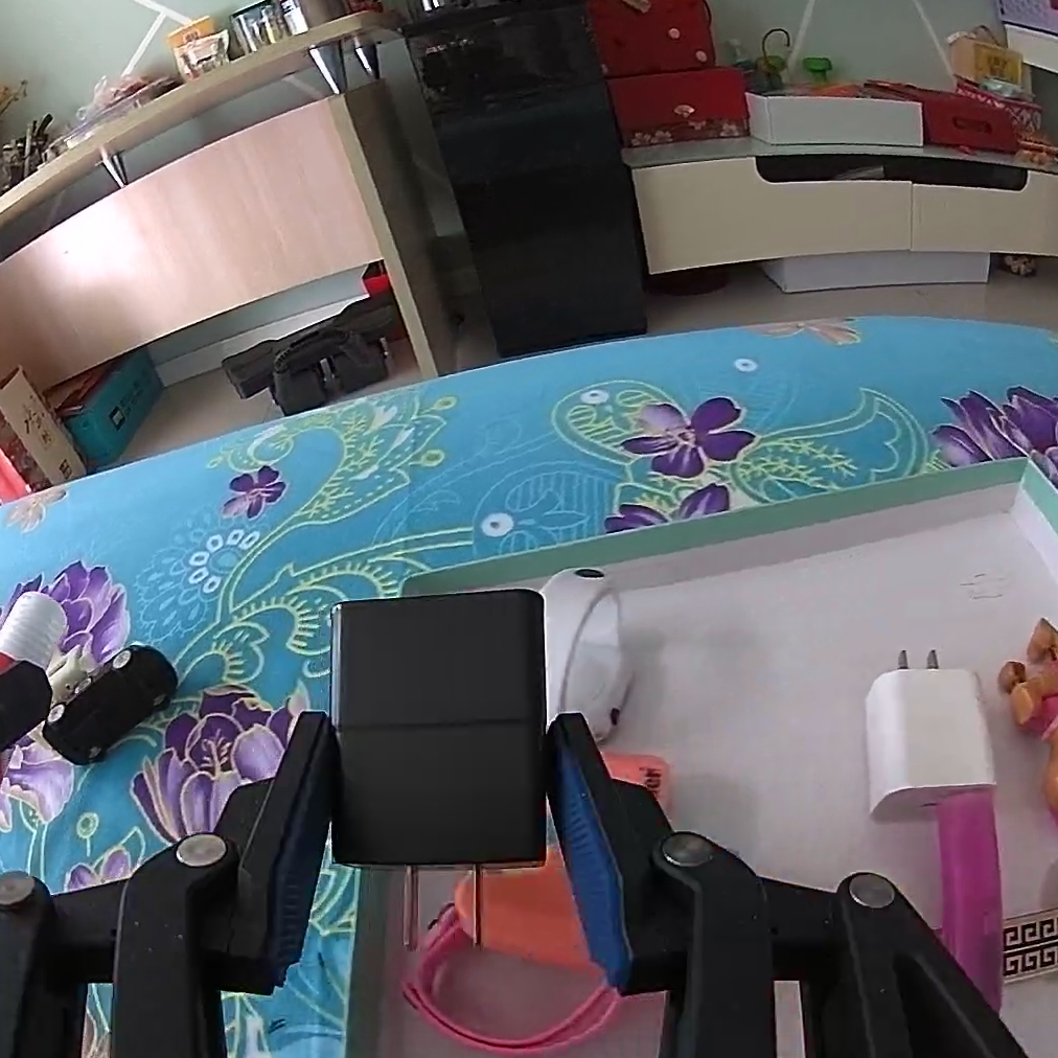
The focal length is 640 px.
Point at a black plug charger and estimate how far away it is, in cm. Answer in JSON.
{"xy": [440, 722], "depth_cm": 11.1}
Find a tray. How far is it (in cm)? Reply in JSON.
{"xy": [760, 619], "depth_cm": 22.0}
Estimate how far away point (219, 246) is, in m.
1.26
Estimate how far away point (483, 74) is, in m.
0.85
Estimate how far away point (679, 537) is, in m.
0.23
